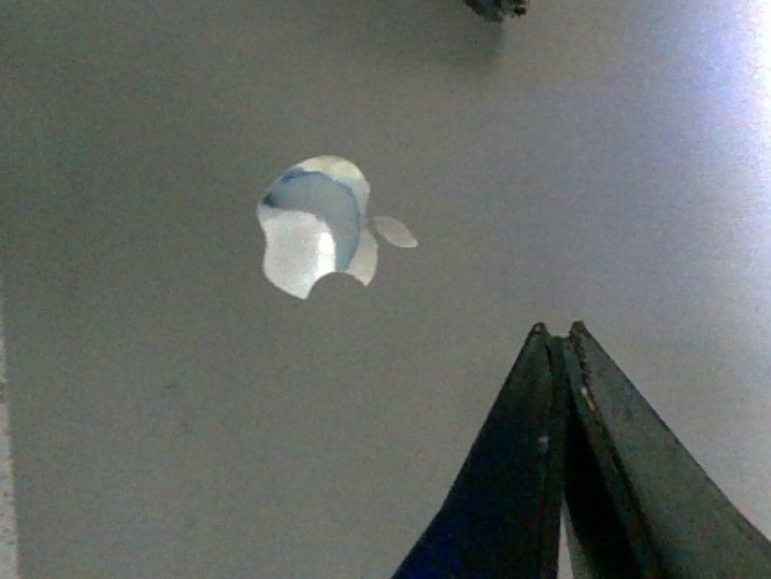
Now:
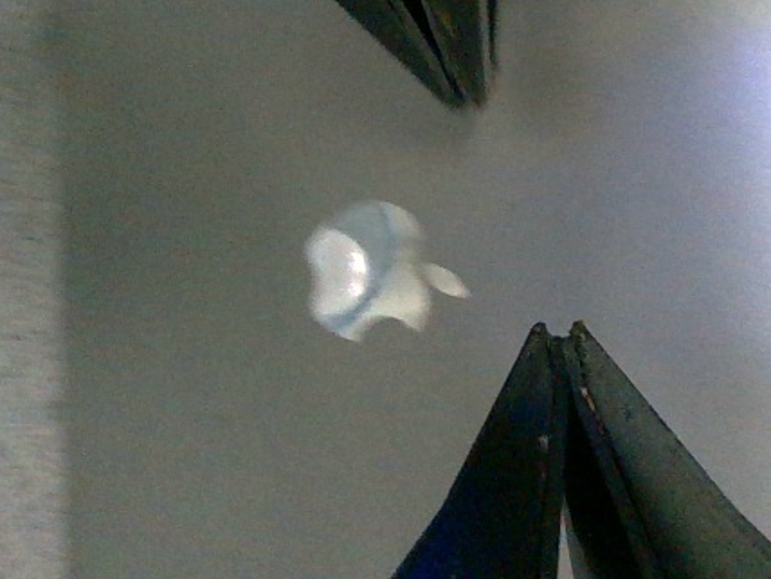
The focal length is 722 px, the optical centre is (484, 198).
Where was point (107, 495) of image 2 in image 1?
[56, 483]
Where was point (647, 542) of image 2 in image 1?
on the gripper
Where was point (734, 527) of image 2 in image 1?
on the gripper
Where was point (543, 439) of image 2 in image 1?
on the gripper
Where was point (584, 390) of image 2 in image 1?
on the gripper
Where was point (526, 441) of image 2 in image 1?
on the gripper
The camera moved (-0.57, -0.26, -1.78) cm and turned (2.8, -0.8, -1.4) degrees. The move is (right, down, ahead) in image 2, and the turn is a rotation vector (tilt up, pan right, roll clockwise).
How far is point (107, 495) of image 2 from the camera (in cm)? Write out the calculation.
Match in image 1: (56, 483)
Lens distortion: small
Without the rotation = (56, 483) rotated by (-2.8, 0.8, 1.4) degrees = (54, 511)
Shift in x = 54 - 107 = -53 px
Pixels from centre = 54 - 484 = -430 px
Depth = (focal length × move right - pixels from centre × move ahead) / shift = (722 × (-0.57) - (-430) × (-1.78)) / (-53) = (-411.54 - 765.4) / (-53) = -1176.94 / (-53) = 22.2 cm
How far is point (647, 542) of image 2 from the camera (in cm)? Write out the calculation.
Match in image 1: it moves with the camera, so can't triangulate
Depth ≈ 6.4 cm
